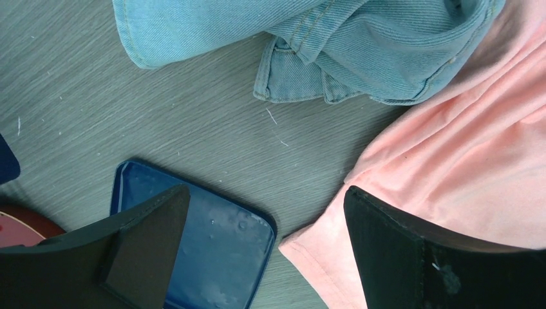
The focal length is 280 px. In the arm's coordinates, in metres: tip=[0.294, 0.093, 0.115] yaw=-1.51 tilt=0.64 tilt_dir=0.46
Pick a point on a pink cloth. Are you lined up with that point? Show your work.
Pink cloth: pixel (452, 165)
Where the gripper would land if it went straight down: (299, 145)
Offset right in the image: about 0.120 m
Offset up in the image: about -0.006 m
Image right, in the arm's axes = (cos(yaw), sin(yaw)) = (cos(-1.51), sin(-1.51)) = (0.061, -0.998)
Image up, in the arm's axes = (-sin(yaw), cos(yaw)) = (0.998, 0.061)
Move = offset right * image right + offset up * image up = 0.120 * (0.061, -0.998) + (-0.006) * (0.998, 0.061) = (0.001, -0.120) m
Goal = tip + move = (0.294, 0.093) + (0.001, -0.120) = (0.295, -0.027) m
Length of the move = sqrt(0.001^2 + (-0.120)^2) = 0.120 m
Lined up (within 0.02 m)? 0.120 >= 0.02, so no
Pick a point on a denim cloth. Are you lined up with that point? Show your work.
Denim cloth: pixel (382, 48)
Where the gripper would land if it went straight down: (299, 145)
Offset right in the image: about 0.056 m
Offset up in the image: about 0.073 m
Image right, in the arm's axes = (cos(yaw), sin(yaw)) = (cos(-1.51), sin(-1.51)) = (0.061, -0.998)
Image up, in the arm's axes = (-sin(yaw), cos(yaw)) = (0.998, 0.061)
Move = offset right * image right + offset up * image up = 0.056 * (0.061, -0.998) + 0.073 * (0.998, 0.061) = (0.076, -0.051) m
Goal = tip + move = (0.294, 0.093) + (0.076, -0.051) = (0.370, 0.042) m
Length of the move = sqrt(0.076^2 + (-0.051)^2) = 0.092 m
Lined up (within 0.02 m)? 0.092 >= 0.02, so no
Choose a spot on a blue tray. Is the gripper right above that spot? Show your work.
Blue tray: pixel (230, 233)
Where the gripper would land if it went straight down: (299, 145)
Offset right in the image: about -0.071 m
Offset up in the image: about -0.101 m
Image right, in the arm's axes = (cos(yaw), sin(yaw)) = (cos(-1.51), sin(-1.51)) = (0.061, -0.998)
Image up, in the arm's axes = (-sin(yaw), cos(yaw)) = (0.998, 0.061)
Move = offset right * image right + offset up * image up = -0.071 * (0.061, -0.998) + (-0.101) * (0.998, 0.061) = (-0.105, 0.065) m
Goal = tip + move = (0.294, 0.093) + (-0.105, 0.065) = (0.189, 0.158) m
Length of the move = sqrt((-0.105)^2 + 0.065^2) = 0.123 m
Lined up (within 0.02 m)? 0.123 >= 0.02, so no
